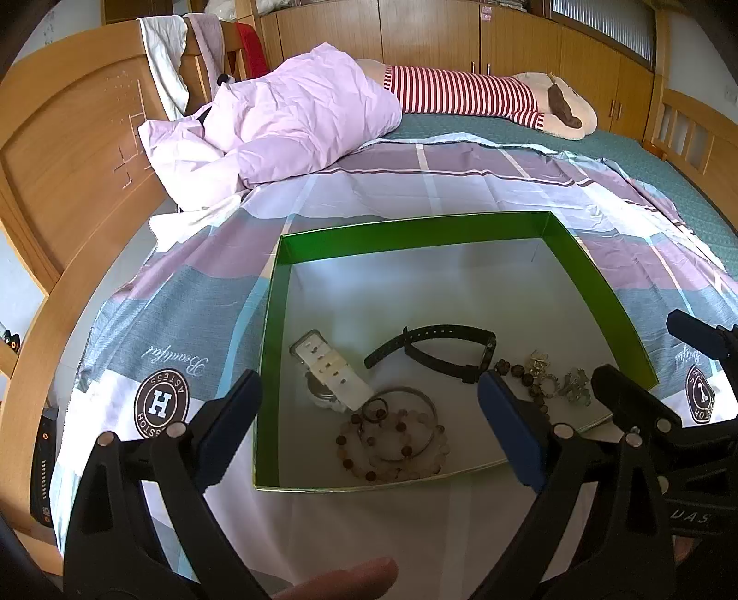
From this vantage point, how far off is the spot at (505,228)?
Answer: Approximately 25.4 centimeters.
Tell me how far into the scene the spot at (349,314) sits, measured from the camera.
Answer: Approximately 26.6 centimeters.
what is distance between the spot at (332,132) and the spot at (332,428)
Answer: Approximately 48.2 centimeters.
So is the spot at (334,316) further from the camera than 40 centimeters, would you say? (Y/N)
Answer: N.
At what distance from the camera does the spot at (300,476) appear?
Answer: Approximately 17.0 centimeters.
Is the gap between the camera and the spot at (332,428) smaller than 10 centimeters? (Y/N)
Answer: N.
